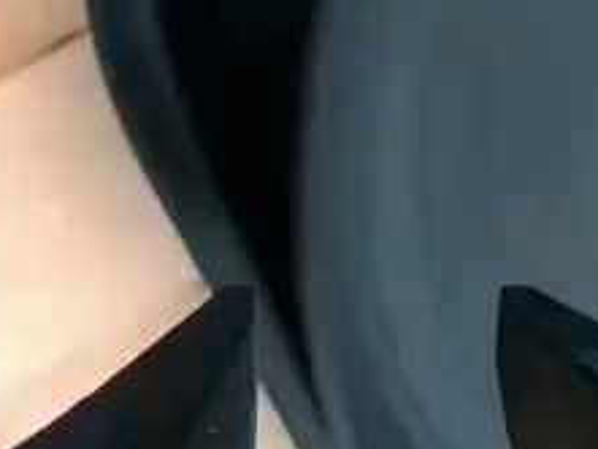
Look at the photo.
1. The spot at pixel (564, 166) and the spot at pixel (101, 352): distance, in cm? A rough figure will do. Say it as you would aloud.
nine centimetres
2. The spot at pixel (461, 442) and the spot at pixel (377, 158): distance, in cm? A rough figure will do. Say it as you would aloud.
six centimetres
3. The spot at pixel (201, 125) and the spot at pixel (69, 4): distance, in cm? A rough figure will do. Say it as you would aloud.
three centimetres
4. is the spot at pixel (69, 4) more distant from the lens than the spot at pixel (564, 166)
no
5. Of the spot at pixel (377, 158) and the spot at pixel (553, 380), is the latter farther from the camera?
no
